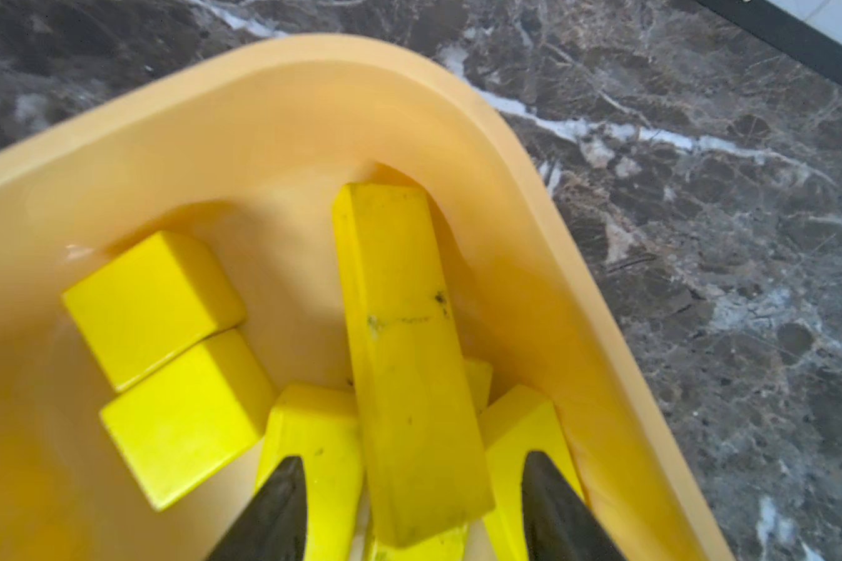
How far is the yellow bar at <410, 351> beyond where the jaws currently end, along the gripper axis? About 29mm, forward only.
